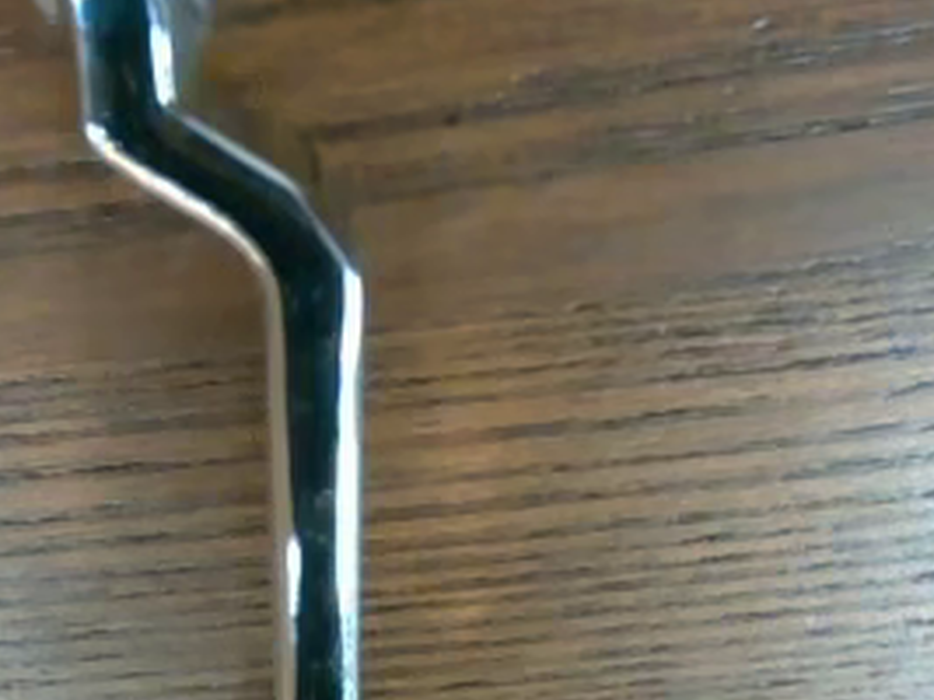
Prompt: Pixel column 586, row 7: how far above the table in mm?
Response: 0 mm

